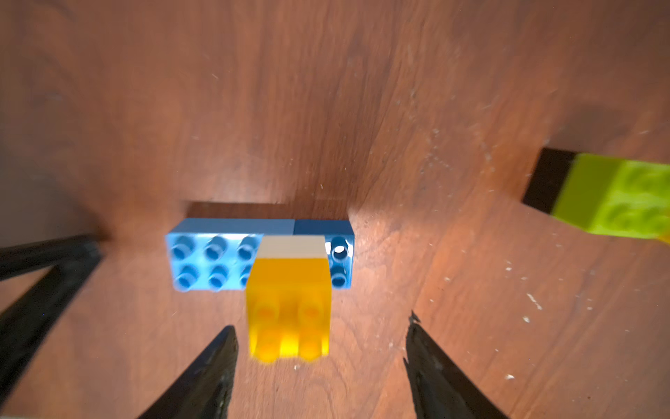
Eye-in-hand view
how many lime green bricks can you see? There is one lime green brick.
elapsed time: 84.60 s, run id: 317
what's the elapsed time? 84.60 s
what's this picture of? A top-down view of colorful toy bricks on a wooden surface, with dark gripper fingers at the bottom edge.
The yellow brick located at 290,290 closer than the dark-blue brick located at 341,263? Yes.
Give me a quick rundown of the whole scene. Toy building bricks sit on a reddish-brown wood surface, with a stack near the middle and another group at the right edge. Dark gripper fingers show at the bottom, and a blurry black object comes in from the left.
